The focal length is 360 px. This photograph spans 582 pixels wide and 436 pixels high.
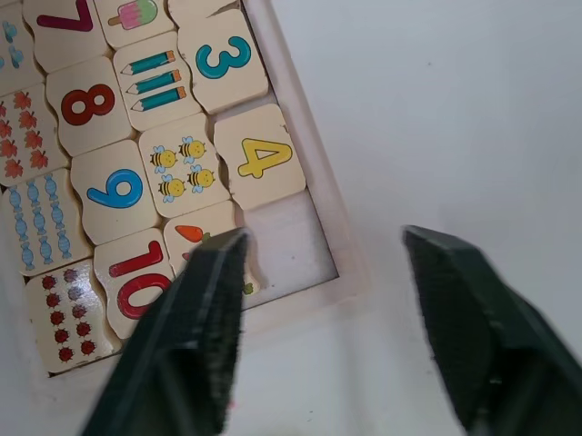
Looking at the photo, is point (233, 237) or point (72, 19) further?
point (72, 19)

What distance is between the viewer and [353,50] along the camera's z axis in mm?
134

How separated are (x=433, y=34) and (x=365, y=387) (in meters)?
0.136

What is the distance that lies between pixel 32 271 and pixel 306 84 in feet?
0.417

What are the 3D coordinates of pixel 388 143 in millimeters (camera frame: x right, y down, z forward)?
(37, -28, 132)

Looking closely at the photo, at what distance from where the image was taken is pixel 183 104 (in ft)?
0.437

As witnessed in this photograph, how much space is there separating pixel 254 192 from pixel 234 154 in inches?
0.63

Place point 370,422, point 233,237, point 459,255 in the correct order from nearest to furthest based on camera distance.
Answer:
point 459,255, point 233,237, point 370,422

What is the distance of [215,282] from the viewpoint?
0.072m

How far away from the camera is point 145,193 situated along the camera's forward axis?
133 millimetres

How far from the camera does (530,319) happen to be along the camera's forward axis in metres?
0.066

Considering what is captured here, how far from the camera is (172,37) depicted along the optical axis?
0.441 ft

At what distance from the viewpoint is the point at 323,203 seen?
0.132m

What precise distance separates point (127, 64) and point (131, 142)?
3.1 centimetres

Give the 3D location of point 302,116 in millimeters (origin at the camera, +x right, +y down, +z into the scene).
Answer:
(5, -39, 133)

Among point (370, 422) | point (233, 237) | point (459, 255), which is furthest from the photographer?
point (370, 422)

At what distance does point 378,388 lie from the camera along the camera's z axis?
0.428 feet

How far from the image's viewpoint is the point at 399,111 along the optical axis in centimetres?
13.2

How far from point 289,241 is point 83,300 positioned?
8.1cm

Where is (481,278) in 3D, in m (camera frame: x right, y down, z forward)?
(0.040, 0.012, 0.072)
